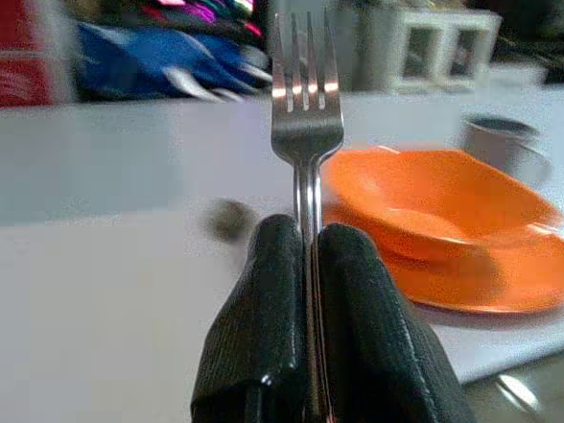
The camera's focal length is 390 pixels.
Need depth of the metal fork at column 306, row 86 from the camera.
a. 5.3 inches b. 2.6 inches c. 10.9 inches
-> a. 5.3 inches
How far is the spoon at column 225, row 219 to the metal fork at column 306, row 86?
a. 44.1 inches b. 26.9 inches c. 10.1 inches d. 16.5 inches
-> c. 10.1 inches
How far does the camera sit from the spoon at column 225, row 219?
a. 8.6 inches b. 14.9 inches
-> b. 14.9 inches
Say how much deeper the surface at column 118, row 28 sits than the surface at column 528, row 199.
a. 28.4 inches b. 10.0 inches c. 5.9 inches d. 16.8 inches
-> d. 16.8 inches
In terms of distance to the camera, which is greater: the surface at column 350, row 248 or the surface at column 249, row 210?
a. the surface at column 249, row 210 b. the surface at column 350, row 248
-> a. the surface at column 249, row 210
nearer the camera? the surface at column 220, row 267 or the surface at column 391, row 305
a. the surface at column 220, row 267 b. the surface at column 391, row 305
-> b. the surface at column 391, row 305
Tell me the distance between the surface at column 391, row 305 and the surface at column 205, row 270.
a. 10.3 inches b. 5.4 inches
-> a. 10.3 inches
Quick one: depth of the surface at column 205, row 270?
a. 27.0 inches b. 12.3 inches
-> b. 12.3 inches
